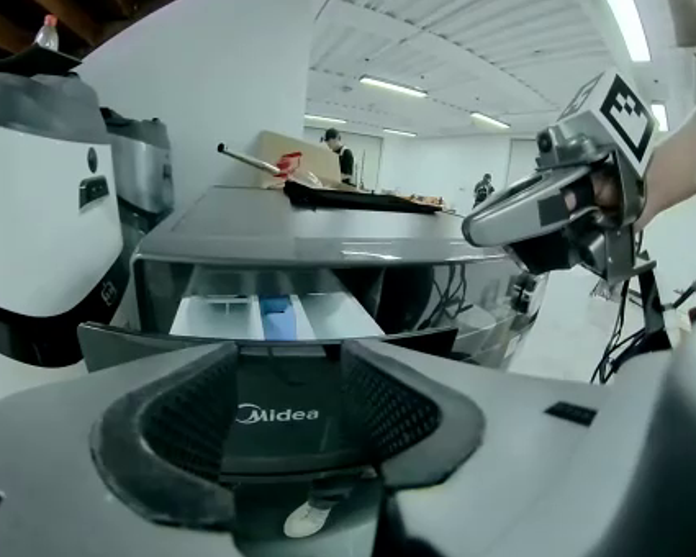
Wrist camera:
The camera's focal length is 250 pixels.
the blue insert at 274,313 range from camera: 8.1 in.
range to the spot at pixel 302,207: 16.4 in.
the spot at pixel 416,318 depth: 10.1 in.
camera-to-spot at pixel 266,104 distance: 46.8 in.
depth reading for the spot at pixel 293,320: 8.1 in.
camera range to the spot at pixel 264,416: 4.6 in.
